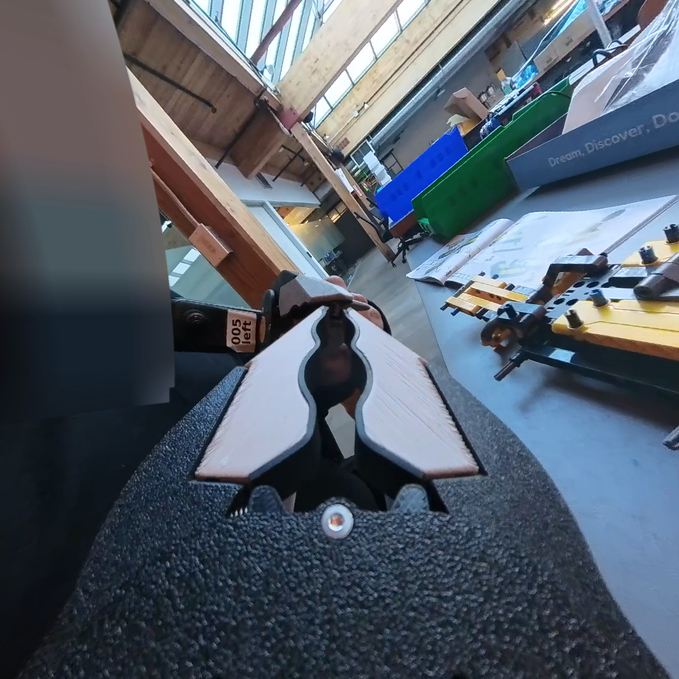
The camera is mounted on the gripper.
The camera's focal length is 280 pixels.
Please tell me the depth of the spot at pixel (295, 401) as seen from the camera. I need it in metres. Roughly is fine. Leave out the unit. 0.08
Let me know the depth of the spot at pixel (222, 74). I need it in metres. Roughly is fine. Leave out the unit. 3.69
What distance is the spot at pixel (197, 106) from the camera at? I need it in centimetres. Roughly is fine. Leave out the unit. 380
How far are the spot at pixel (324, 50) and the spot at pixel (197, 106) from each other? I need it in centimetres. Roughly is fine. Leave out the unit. 227
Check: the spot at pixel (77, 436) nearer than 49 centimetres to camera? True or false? true
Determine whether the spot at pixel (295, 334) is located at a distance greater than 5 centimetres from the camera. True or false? true
